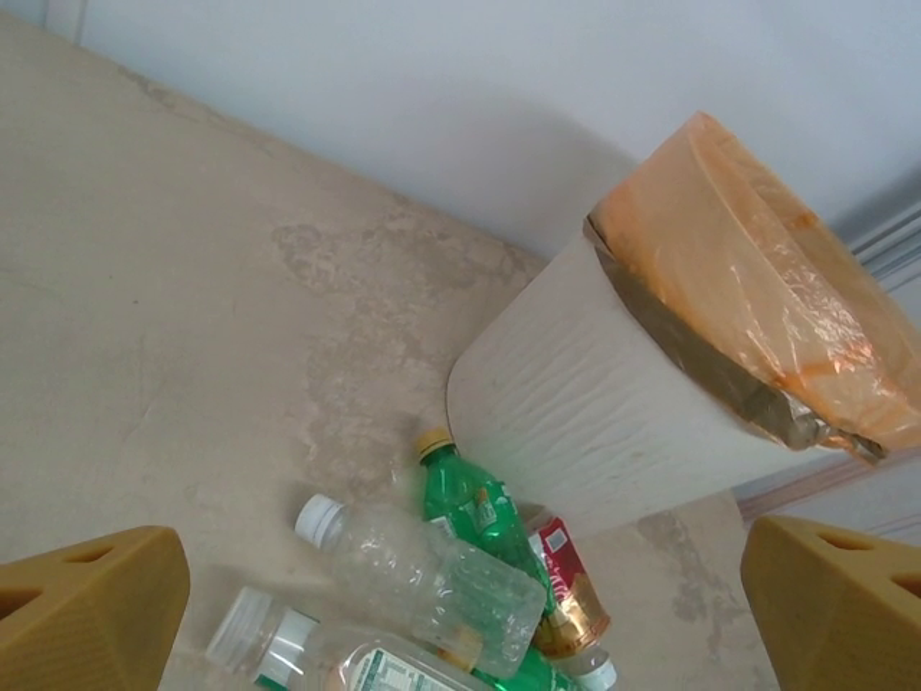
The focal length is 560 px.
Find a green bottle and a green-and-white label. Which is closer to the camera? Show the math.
Green bottle: at (468, 504), depth ≈ 41.7 cm
Green-and-white label: at (382, 670), depth ≈ 30.1 cm
Comparison: 30.1 < 41.7
Closer to the camera: green-and-white label
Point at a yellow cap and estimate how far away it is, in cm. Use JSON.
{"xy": [436, 438], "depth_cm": 45.1}
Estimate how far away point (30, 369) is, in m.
0.334
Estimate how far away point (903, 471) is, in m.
0.678
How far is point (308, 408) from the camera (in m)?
0.437
